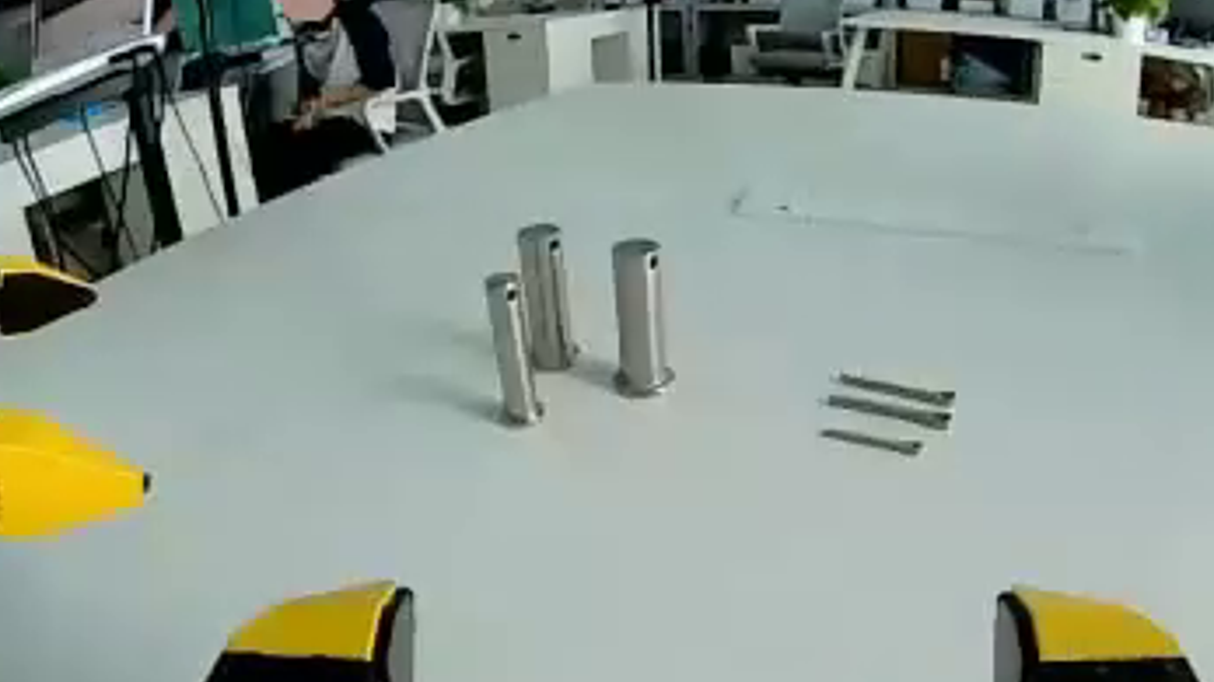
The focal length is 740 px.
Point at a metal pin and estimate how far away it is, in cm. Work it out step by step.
Location: (554, 344)
Endpoints: (538, 224), (554, 367)
Size in pixels = √((554 - 538)² + (367 - 224)²) = 144 px
Real size ≈ 6.7 cm
Depth = focal length × real size / size in pixels = 740 × 6.7 / 144 = 34.4 cm
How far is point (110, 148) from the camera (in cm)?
154.3
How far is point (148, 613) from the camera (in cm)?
18.5
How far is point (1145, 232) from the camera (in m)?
0.47
